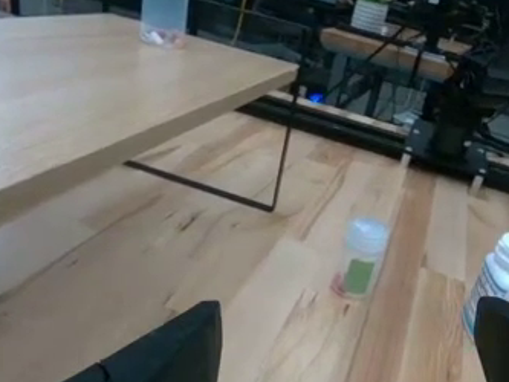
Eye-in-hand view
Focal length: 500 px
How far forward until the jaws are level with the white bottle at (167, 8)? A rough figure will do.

About 319 millimetres.

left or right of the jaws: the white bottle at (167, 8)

Left.

